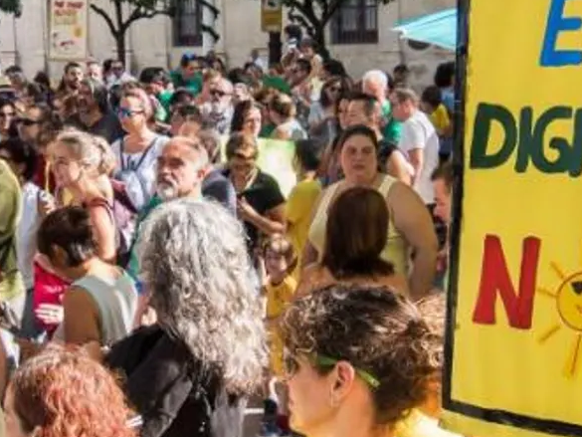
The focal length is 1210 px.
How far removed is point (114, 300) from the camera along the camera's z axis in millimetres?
4323

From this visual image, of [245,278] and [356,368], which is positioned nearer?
[356,368]

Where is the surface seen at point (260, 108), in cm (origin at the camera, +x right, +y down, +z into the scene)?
(-23, -87, 962)

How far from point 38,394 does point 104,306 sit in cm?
179

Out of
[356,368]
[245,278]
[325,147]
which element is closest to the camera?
[356,368]

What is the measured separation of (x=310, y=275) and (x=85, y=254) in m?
0.91

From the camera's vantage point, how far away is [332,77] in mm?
13584

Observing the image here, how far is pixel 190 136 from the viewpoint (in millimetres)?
7383

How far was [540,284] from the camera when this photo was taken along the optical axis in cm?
182

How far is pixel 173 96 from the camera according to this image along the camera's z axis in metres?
12.9

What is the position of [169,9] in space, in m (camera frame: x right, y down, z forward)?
(-2.51, -4.38, 25.62)

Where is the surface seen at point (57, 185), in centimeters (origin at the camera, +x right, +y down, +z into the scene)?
(-119, -17, 631)

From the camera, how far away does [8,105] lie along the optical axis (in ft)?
33.2

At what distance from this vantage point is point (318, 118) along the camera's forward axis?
11.4 meters

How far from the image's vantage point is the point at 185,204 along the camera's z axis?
12.0ft

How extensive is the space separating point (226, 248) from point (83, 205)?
139 centimetres

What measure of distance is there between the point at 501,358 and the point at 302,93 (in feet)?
37.3

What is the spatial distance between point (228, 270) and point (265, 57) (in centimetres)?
2096

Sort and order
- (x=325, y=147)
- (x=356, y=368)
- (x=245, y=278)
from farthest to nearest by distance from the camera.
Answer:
1. (x=325, y=147)
2. (x=245, y=278)
3. (x=356, y=368)

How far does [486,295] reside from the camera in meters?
1.88

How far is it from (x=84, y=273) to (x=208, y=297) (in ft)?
3.69

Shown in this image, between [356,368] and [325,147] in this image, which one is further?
[325,147]
